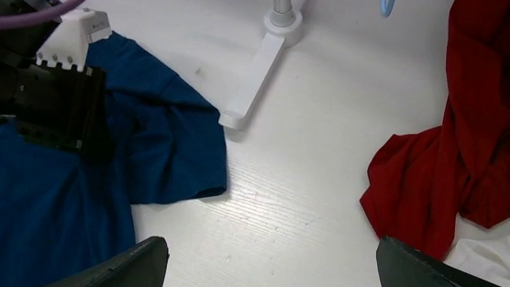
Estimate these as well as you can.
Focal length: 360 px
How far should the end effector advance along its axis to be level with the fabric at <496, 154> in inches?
8.7 inches
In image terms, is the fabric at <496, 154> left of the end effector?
no
